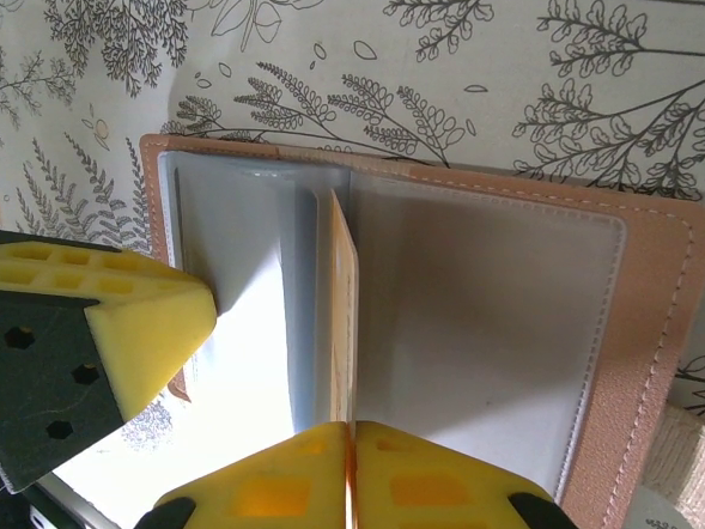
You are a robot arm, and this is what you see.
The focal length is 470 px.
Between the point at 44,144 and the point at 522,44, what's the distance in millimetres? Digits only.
204
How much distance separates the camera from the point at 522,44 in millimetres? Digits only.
94
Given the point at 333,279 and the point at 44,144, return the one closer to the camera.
point at 333,279
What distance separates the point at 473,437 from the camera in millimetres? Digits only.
123
